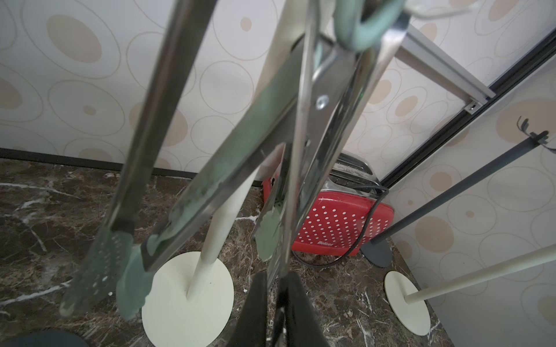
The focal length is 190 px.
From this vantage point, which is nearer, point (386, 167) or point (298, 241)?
point (298, 241)

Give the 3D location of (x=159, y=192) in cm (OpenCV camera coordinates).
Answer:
(-24.7, 3.9, 41.2)

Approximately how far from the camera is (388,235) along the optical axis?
0.558 meters

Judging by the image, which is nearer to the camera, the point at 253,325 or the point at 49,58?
the point at 253,325

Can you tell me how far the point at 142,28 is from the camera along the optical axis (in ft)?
0.946

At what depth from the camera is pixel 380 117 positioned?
527 mm

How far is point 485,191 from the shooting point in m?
0.529

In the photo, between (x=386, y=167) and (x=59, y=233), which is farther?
(x=386, y=167)

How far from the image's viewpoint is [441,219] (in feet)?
1.997

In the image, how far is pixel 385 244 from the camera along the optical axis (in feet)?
2.037

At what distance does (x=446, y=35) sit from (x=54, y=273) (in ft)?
2.569

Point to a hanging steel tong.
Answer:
[293,168]

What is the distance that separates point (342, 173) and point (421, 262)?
50.4 centimetres

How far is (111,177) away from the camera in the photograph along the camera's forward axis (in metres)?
0.388

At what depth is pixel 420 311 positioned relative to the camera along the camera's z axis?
0.512m

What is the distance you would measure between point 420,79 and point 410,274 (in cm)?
52.1

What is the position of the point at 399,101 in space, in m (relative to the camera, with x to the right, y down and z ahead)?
(0.320, -0.172, 0.501)

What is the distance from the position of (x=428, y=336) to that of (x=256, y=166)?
0.676 m
